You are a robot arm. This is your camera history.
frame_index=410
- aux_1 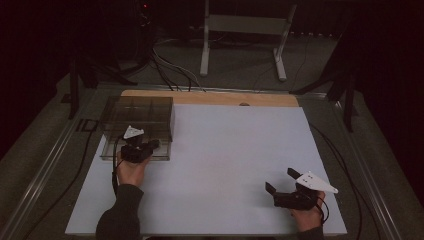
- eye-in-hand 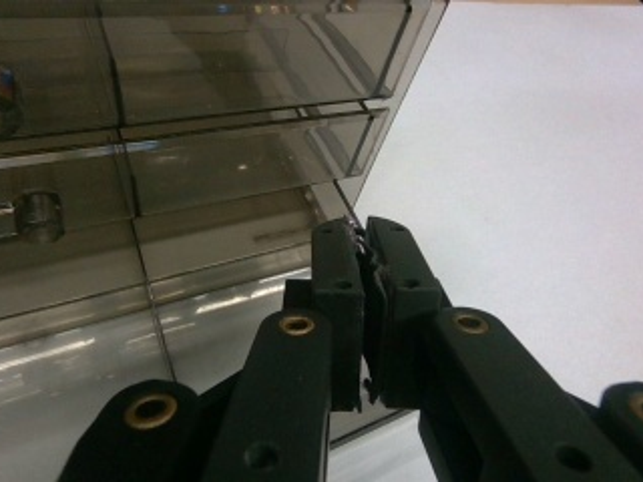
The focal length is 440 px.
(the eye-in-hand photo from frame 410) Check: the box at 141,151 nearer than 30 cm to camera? Yes.
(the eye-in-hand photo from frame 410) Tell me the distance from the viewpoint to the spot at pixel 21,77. 8.3 cm.
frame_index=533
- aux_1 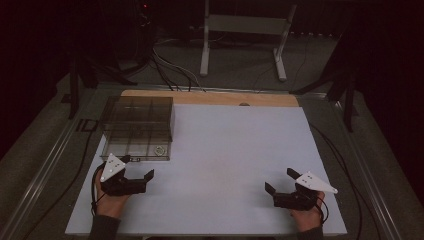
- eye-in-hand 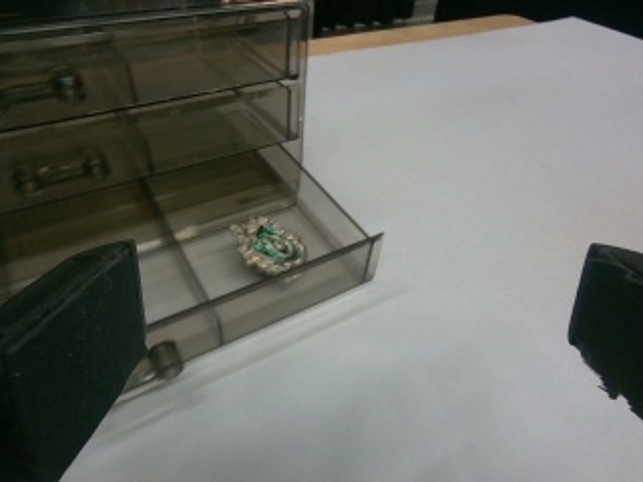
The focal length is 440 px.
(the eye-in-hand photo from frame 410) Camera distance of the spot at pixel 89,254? 15.7 cm.
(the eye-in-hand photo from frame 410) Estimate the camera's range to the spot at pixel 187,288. 16.1 cm.
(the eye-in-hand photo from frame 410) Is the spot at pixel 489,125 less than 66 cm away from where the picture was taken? Yes.
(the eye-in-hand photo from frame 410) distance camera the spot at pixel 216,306 15.9 cm.
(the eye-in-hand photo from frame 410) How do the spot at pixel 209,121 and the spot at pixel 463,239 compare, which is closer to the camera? The spot at pixel 209,121.
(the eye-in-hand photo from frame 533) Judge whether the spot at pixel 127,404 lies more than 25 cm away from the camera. No.
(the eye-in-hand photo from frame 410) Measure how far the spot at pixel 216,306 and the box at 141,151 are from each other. 6.9 cm.
